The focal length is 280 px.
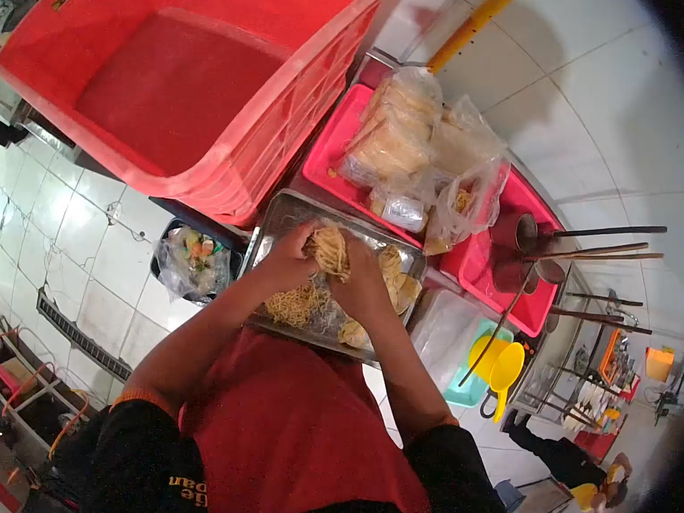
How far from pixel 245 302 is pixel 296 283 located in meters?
0.084

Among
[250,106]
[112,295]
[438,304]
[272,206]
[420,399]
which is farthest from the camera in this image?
[112,295]

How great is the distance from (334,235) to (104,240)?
152.9 centimetres

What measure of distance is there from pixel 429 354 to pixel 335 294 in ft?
1.101

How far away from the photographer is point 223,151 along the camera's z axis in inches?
6.92

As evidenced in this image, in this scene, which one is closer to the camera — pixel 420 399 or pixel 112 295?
pixel 420 399

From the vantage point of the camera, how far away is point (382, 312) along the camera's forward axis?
1.300 feet

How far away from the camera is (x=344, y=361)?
0.561 metres

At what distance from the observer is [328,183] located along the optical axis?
582 mm

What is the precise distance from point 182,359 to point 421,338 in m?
0.488

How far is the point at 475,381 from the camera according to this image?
73.9 centimetres

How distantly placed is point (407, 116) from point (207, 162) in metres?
0.396

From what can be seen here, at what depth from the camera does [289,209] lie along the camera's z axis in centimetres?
57.4

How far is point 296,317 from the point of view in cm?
57.0

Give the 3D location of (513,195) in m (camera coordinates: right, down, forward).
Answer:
(0.461, -0.156, 0.614)

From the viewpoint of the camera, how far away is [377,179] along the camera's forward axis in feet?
1.814

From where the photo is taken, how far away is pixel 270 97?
18.2 cm

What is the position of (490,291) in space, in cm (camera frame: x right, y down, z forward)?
(43.3, 10.0, 70.8)

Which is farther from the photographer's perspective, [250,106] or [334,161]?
[334,161]

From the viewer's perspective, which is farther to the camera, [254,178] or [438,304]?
[438,304]

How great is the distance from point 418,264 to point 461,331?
0.656ft

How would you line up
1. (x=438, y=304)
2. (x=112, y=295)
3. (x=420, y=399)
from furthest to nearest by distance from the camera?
(x=112, y=295)
(x=438, y=304)
(x=420, y=399)

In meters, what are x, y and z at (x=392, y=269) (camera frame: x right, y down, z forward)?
(0.109, 0.027, 0.583)
